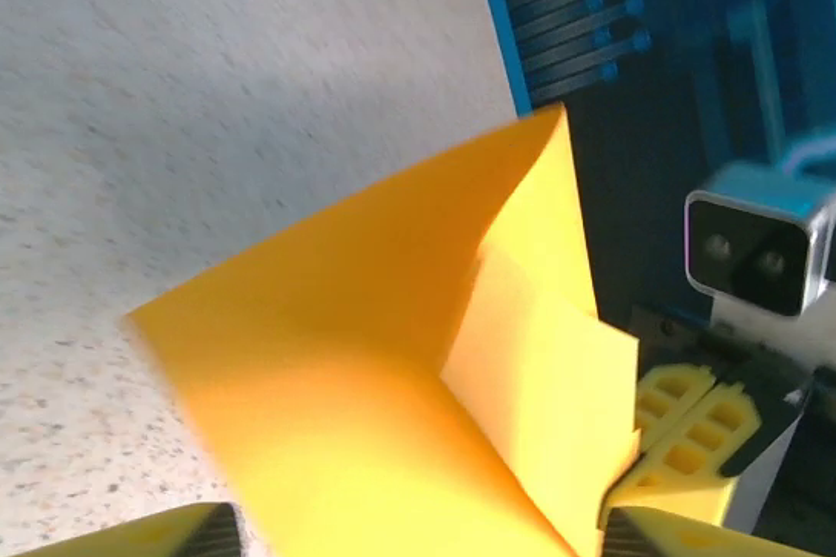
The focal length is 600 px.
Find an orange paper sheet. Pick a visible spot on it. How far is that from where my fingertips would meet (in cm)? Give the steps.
Where the fingertips would meet: at (419, 534), depth ≈ 9.3 cm
Orange paper sheet: at (419, 516), depth ≈ 13.4 cm
Forward = object depth - fingertip depth = 13.4 - 9.3 = 4.1 cm
Right of the fingertips ≈ 0.1 cm
Down from the fingertips ≈ 1.1 cm
Straight-line distance = √(forward² + right² + down²) = √(4.1² + 0.1² + 1.1²) = 4.2 cm
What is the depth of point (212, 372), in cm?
11.2
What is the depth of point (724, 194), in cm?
19.5
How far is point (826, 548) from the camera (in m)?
0.206
